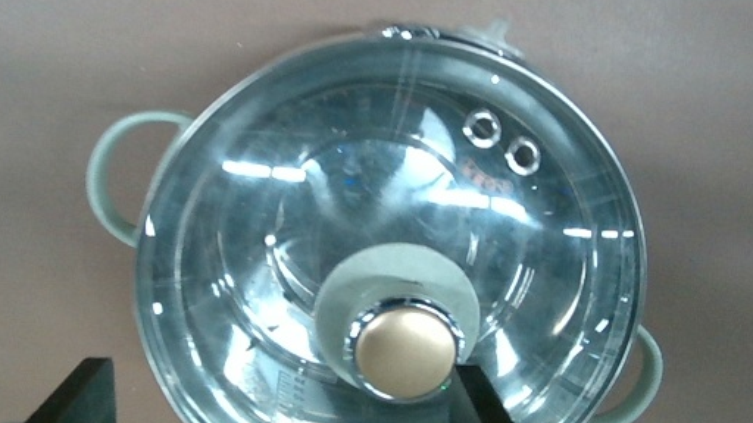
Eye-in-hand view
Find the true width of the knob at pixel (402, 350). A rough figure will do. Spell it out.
Four centimetres.
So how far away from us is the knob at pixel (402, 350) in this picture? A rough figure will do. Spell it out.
Twenty-one centimetres.
